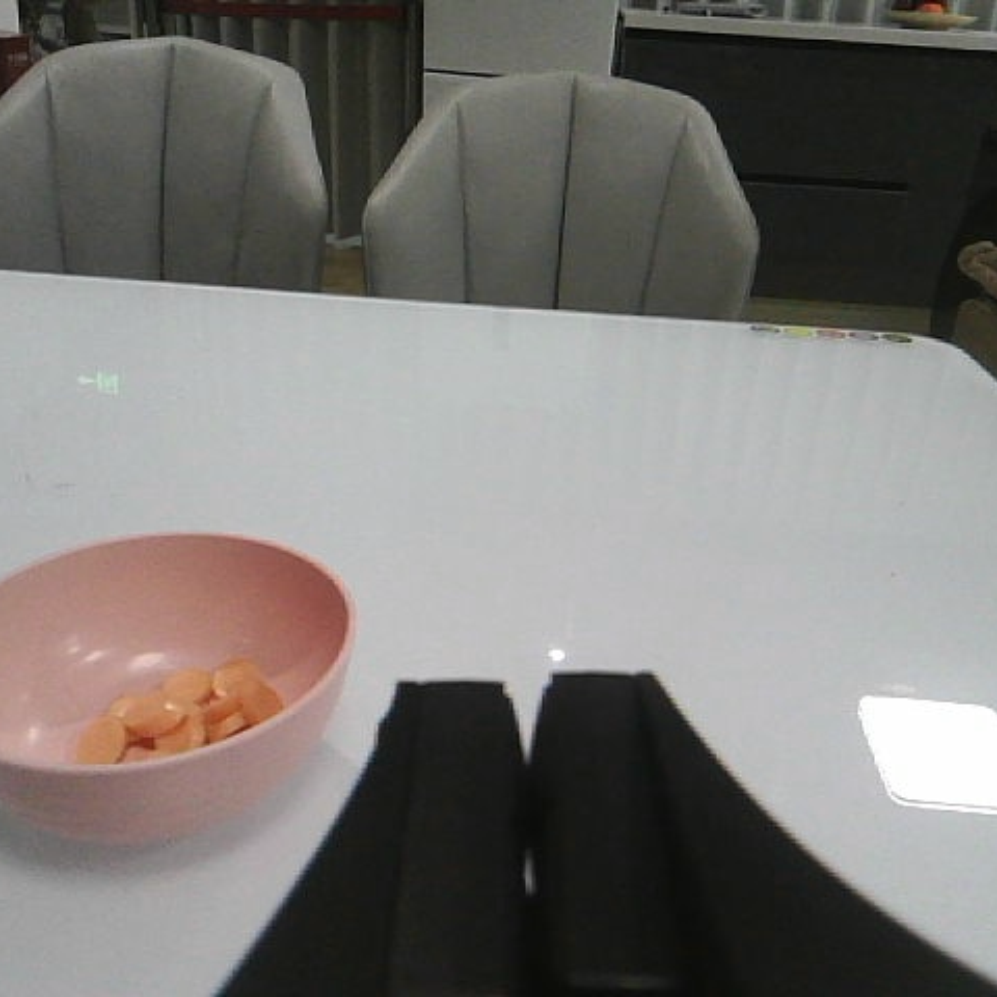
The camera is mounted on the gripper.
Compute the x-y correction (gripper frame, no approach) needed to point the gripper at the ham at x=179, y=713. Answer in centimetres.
left 11.8, down 13.5
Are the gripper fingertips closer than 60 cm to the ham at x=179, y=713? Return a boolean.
True
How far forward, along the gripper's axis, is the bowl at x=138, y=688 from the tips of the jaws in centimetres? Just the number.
23.0
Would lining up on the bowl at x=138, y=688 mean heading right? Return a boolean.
False
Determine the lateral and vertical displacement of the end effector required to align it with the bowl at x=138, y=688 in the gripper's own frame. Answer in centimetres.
left 14.0, down 13.7
